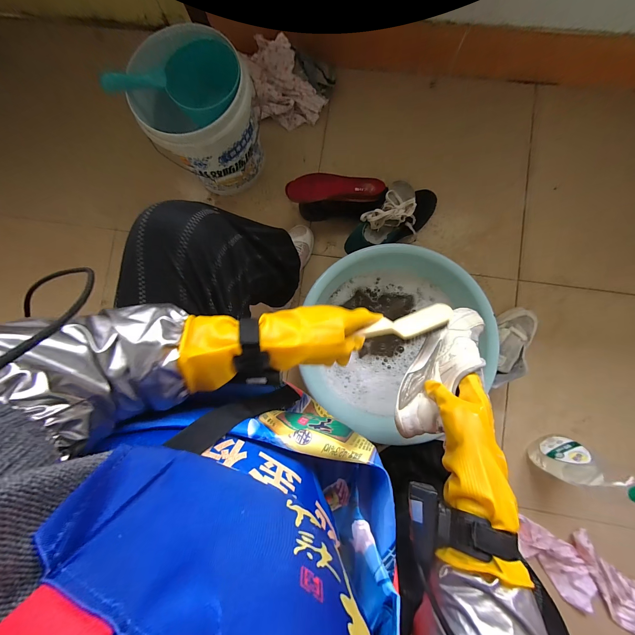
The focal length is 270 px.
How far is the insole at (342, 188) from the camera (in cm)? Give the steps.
Edge pixels: (285, 189), (386, 186)
Real span ≈ 26.0 cm
Span in pixels = √((386 − 285)² + (189 − 186)²) = 101 px
Distance = focal length × real span ÷ span in pixels = 270 × 26.0 ÷ 101 = 69.5 cm
